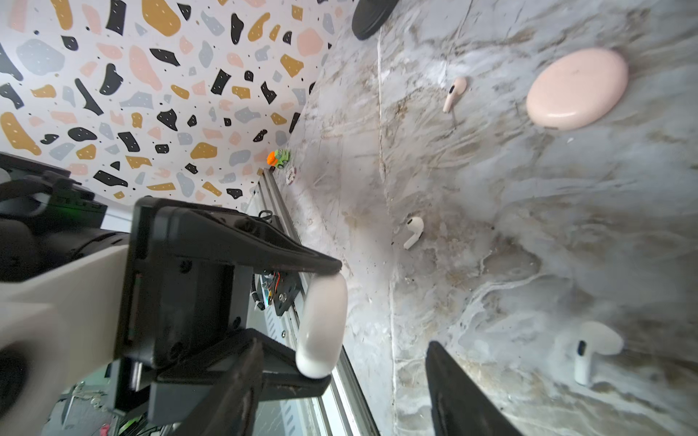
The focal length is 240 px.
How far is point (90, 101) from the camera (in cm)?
49.6
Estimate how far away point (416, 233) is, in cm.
23.8
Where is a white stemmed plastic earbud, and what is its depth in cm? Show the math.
Pixel: (600, 339)
Edges: (575, 364), (610, 328)
Apparent size = √((610 − 575)² + (364 − 328)²) = 50 px
Real size ≈ 2.6 cm
Distance from the camera = focal length × real size ÷ apparent size = 240 × 2.6 ÷ 50 = 12.5 cm
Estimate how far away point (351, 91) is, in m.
0.42
